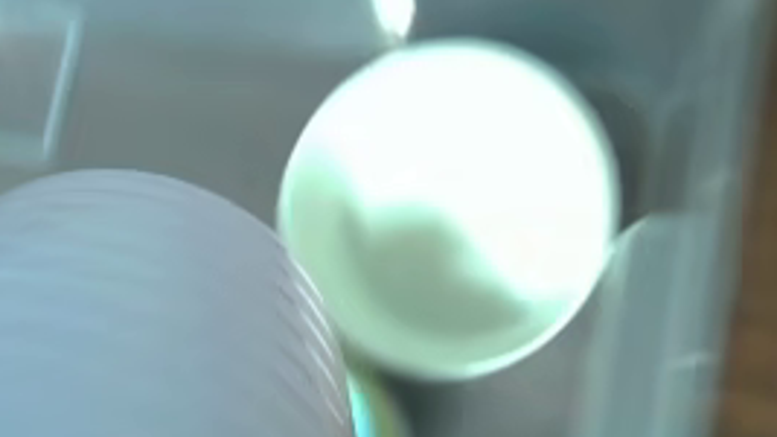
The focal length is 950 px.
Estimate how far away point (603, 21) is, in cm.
37.0
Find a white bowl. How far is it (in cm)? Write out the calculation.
Position in the image: (449, 196)
Edge pixels: (365, 70), (546, 342)
Apparent size = sqrt((546 - 365)**2 + (342 - 70)**2) = 327 px
Real size ~ 11.8 cm
Depth = focal length * real size / apparent size = 950 * 11.8 / 327 = 34.3 cm
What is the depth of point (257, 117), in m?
0.433
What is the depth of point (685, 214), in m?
0.268
